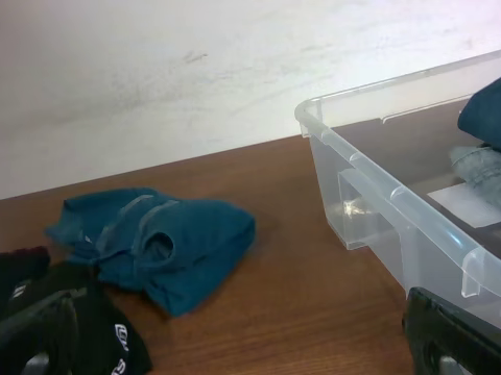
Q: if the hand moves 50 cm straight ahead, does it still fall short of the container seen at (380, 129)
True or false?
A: False
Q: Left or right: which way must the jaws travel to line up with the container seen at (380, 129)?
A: Right
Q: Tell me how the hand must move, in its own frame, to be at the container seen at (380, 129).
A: 14.9 cm right, then 3.2 cm down, then 28.9 cm forward
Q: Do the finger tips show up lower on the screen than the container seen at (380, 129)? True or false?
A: True
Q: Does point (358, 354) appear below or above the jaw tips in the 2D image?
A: Below
